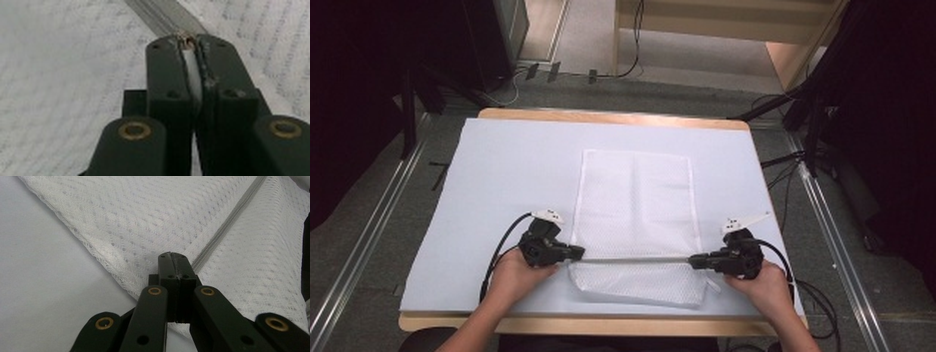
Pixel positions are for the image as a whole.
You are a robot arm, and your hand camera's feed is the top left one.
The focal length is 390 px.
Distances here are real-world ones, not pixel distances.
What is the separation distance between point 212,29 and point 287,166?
0.075 meters

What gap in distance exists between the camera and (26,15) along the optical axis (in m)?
0.178

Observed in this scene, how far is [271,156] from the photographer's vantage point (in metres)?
0.065

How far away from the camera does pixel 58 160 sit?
0.149 meters

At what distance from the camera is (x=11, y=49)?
0.587 ft

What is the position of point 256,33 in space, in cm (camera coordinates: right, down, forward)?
(3.2, -1.7, 12.2)

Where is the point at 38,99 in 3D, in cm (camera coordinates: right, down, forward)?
(-4.9, 0.5, 16.6)

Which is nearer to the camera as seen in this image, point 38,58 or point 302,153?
point 302,153

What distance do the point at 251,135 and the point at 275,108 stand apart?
3.7 centimetres

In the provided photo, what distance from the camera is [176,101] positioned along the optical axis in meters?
0.078

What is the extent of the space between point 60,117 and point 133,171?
101mm

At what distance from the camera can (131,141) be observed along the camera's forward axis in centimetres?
6.9

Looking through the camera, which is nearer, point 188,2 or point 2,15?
point 188,2

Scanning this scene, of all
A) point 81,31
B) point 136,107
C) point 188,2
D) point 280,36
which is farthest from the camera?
point 81,31

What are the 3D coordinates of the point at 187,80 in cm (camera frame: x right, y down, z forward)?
(0.7, -0.2, 8.6)

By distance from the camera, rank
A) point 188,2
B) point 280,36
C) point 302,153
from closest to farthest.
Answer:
point 302,153 → point 280,36 → point 188,2

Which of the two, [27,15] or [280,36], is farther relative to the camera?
[27,15]

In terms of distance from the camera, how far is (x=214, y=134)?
0.078 meters

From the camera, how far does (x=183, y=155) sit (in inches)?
3.16

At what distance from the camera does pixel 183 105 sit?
3.09 inches

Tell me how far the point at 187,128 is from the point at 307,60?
5.3 centimetres
